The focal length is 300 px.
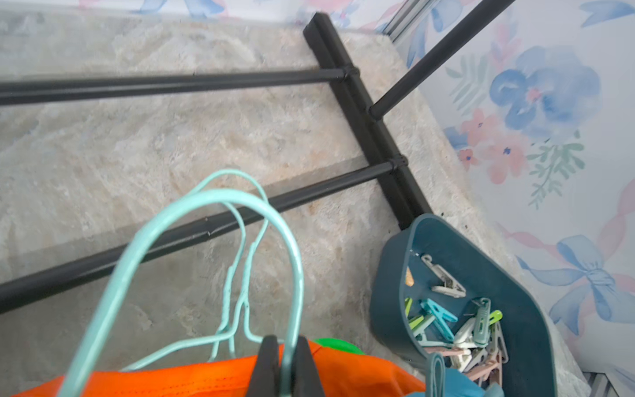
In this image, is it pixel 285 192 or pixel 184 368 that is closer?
pixel 184 368

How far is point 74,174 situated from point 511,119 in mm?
687

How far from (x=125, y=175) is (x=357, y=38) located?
502 millimetres

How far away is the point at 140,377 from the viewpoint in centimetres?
14.7

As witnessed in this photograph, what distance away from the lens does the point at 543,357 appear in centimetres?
42.7

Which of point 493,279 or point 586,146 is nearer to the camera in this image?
point 493,279

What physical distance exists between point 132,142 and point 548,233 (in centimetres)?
69.7

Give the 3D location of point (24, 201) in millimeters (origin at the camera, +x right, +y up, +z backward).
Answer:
(-246, -3, -221)

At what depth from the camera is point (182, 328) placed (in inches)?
10.19

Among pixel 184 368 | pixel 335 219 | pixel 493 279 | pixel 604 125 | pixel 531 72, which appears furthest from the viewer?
pixel 531 72

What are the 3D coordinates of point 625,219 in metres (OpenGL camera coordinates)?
(0.475, -0.027, -0.522)

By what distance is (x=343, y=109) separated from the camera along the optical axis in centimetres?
48.2

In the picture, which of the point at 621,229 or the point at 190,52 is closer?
the point at 190,52

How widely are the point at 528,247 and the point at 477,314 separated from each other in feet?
0.872

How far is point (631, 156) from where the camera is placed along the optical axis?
497mm

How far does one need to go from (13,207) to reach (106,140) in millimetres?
91

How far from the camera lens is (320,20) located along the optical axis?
1.577 ft

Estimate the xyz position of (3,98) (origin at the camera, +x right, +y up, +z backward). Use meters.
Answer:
(-0.260, 0.078, -0.212)

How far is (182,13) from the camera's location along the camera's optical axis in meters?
0.387

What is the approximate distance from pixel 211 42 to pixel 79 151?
0.223m

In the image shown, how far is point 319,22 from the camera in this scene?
1.578 ft

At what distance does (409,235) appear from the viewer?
1.184ft

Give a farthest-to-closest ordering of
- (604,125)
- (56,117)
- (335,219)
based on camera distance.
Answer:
(604,125) > (335,219) > (56,117)
